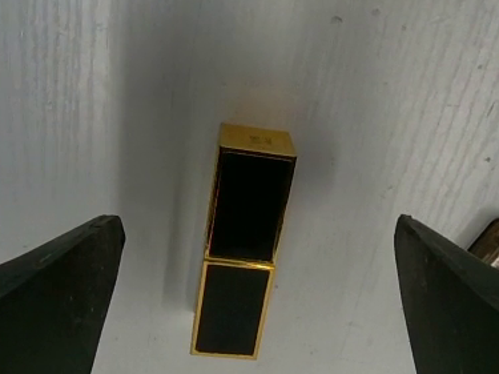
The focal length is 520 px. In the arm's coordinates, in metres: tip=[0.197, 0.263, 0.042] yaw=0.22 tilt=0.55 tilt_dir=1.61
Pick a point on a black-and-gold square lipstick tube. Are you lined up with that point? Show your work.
Black-and-gold square lipstick tube: pixel (242, 258)
Spot straight below the gripper: (255, 219)
Gap right in the picture: about -0.004 m
Gap up in the picture: about -0.012 m
Picture right, in the arm's axes = (cos(yaw), sin(yaw)) = (cos(0.22), sin(0.22)) = (0.976, 0.218)
Picture up, in the arm's axes = (-sin(yaw), cos(yaw)) = (-0.218, 0.976)
Move = gap right * picture right + gap up * picture up = -0.004 * (0.976, 0.218) + (-0.012) * (-0.218, 0.976) = (-0.001, -0.013) m
New position = tip + move = (0.197, 0.263) + (-0.001, -0.013) = (0.196, 0.250) m
Distance to move = sqrt((-0.001)^2 + (-0.013)^2) = 0.013 m
Lined up (within 0.02 m)? 0.013 < 0.02, so yes
